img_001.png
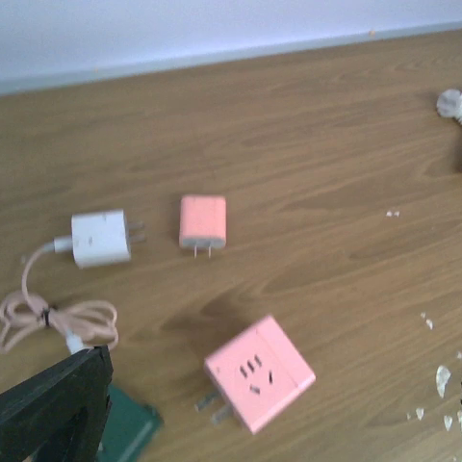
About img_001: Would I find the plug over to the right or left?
left
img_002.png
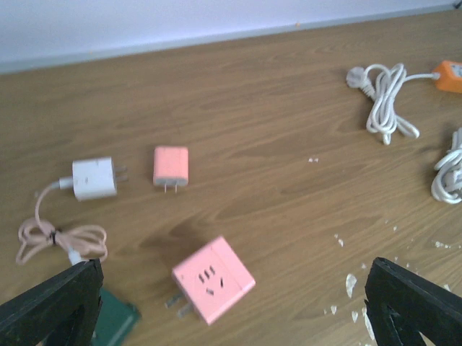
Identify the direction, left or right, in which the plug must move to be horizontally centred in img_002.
right
